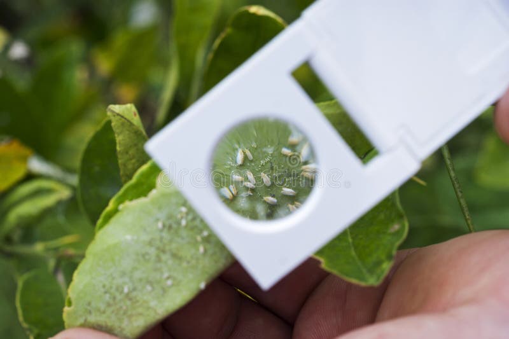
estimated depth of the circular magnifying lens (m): 0.190
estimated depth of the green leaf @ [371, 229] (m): 0.183
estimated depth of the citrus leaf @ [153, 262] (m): 0.179
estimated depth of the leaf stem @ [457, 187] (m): 0.187
